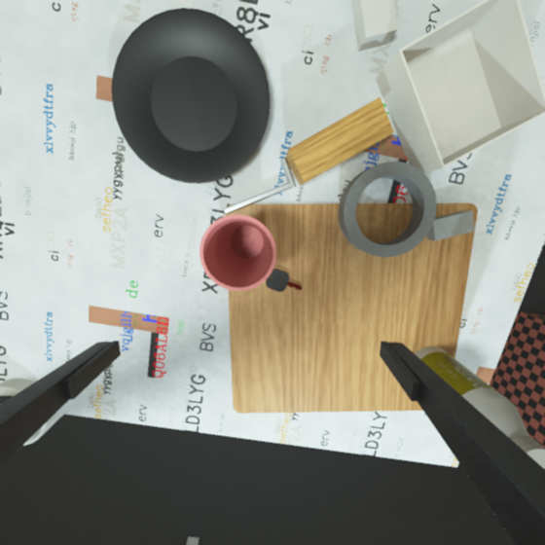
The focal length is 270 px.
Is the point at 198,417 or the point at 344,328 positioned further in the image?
the point at 198,417

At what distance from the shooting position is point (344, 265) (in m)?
0.331

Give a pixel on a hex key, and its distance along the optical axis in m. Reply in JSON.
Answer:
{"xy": [267, 193], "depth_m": 0.305}

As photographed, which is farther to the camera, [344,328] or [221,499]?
[221,499]

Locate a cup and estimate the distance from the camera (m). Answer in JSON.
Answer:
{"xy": [237, 252], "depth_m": 0.322}

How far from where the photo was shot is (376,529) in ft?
5.385

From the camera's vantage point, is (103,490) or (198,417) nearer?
(198,417)

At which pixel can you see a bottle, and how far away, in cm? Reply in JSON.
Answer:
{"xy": [483, 399], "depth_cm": 25.7}

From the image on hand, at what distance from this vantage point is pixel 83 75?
284mm

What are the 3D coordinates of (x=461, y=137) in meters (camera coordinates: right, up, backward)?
(0.213, 0.152, -0.300)

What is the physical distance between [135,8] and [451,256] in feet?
1.455

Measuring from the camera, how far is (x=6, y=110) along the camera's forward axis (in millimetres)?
290

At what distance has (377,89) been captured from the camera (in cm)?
29.1

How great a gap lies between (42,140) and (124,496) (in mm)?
2022

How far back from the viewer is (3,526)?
159.1cm

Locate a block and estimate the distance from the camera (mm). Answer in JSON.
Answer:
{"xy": [340, 141], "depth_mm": 265}

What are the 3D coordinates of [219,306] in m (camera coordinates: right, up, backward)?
(-0.068, -0.043, -0.341)

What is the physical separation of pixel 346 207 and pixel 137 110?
0.247 m

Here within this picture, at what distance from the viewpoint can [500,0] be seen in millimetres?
241

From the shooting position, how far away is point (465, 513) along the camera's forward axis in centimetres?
162.5

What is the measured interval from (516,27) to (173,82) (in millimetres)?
328

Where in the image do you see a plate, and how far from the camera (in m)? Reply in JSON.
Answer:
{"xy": [191, 95], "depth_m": 0.286}
